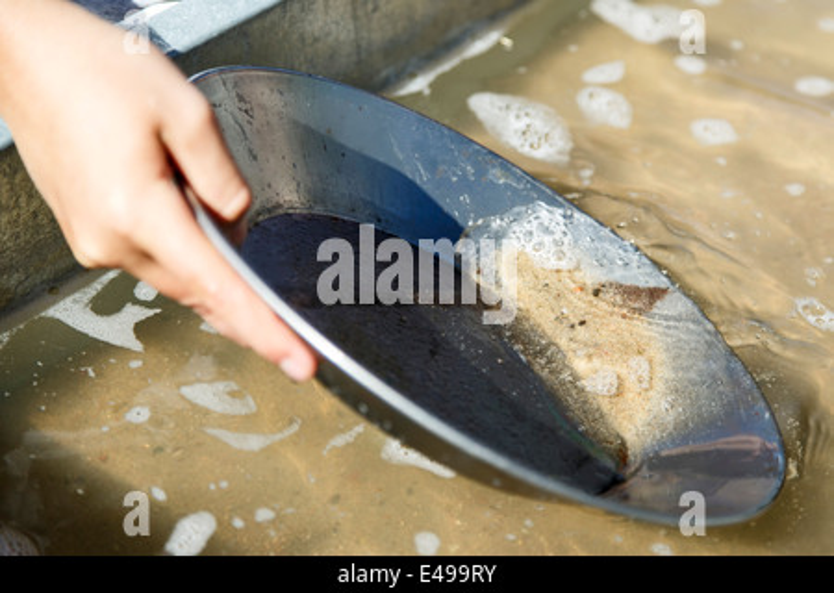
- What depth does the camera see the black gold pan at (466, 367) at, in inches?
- 25 in
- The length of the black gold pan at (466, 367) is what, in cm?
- 35 cm
